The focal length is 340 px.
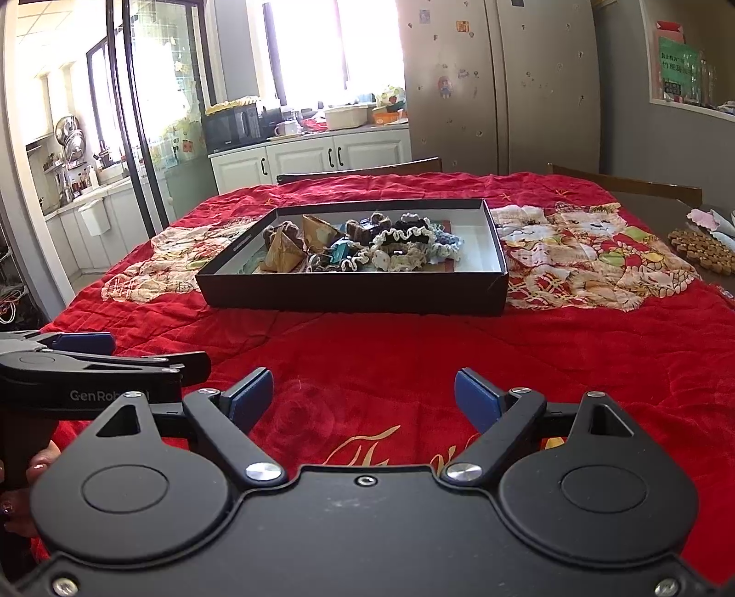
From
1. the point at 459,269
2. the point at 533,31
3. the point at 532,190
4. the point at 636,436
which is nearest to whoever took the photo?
the point at 636,436

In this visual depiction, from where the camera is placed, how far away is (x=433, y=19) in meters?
1.084

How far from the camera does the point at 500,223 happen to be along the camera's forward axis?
454 mm

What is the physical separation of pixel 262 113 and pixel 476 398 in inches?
86.55

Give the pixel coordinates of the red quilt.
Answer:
[391, 349]

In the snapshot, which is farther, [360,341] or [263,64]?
[263,64]

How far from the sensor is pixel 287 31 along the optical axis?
6.200 ft

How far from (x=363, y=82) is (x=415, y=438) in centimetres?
233.2

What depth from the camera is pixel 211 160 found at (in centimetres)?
203.6

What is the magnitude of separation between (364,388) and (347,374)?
0.021m

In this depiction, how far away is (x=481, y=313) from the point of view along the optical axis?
288mm

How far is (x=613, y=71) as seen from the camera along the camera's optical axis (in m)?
0.958

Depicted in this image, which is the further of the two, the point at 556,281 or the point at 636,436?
the point at 556,281

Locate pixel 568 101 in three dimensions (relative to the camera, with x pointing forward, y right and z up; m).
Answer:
(1.128, 0.884, 0.817)

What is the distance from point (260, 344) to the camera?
0.293m

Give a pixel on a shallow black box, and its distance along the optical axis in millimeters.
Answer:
[354, 292], 305 millimeters

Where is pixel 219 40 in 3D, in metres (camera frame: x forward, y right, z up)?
(1.874, -1.087, 1.856)

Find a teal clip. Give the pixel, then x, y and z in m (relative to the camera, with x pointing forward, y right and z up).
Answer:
(341, 251), at (0.386, -0.027, 0.042)

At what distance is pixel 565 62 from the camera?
1038 mm

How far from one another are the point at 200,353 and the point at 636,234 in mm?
531

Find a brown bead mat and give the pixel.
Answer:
(703, 250)
